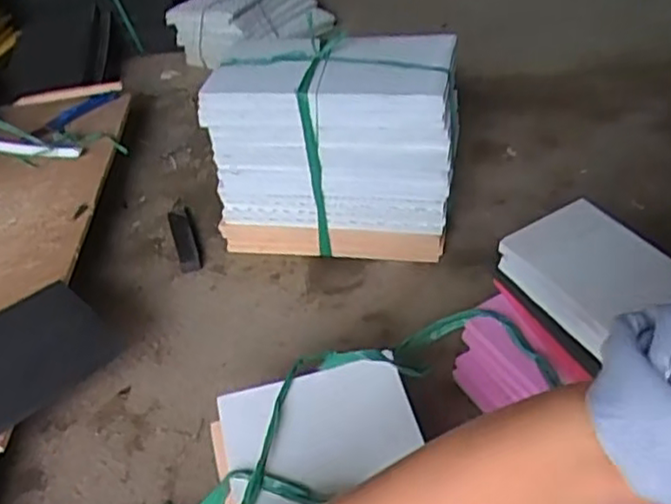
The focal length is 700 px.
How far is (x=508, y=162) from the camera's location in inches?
41.69

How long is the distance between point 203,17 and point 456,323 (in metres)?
0.896

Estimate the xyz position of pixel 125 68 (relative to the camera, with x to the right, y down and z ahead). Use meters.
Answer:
(-0.425, -0.372, 1.410)

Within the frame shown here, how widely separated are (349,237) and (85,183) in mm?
377

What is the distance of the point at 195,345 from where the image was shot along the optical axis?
31.73 inches

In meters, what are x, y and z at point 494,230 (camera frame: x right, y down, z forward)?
(0.212, -0.028, 0.930)

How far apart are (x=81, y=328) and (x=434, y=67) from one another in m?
0.495

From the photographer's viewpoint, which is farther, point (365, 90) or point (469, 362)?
point (365, 90)

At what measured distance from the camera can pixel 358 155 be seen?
0.828 metres

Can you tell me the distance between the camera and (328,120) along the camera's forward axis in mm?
801

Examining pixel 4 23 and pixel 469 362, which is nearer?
pixel 469 362

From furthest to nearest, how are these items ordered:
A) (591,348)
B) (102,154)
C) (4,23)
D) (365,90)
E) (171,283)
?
(4,23) > (102,154) > (171,283) > (365,90) > (591,348)

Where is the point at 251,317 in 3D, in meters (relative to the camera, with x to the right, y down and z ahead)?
(-0.101, 0.079, 0.838)

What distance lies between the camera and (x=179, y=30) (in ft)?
4.543

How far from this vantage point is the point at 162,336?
0.813 m

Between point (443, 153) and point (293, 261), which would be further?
point (293, 261)

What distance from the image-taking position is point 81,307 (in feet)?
2.527

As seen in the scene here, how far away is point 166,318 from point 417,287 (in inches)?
12.33

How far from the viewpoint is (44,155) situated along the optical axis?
102.6 centimetres

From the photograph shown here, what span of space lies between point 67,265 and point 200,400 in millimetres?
242

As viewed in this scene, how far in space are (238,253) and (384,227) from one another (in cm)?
20.2

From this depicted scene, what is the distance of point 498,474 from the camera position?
1.036ft

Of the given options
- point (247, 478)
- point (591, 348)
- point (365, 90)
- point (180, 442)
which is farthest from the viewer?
point (365, 90)
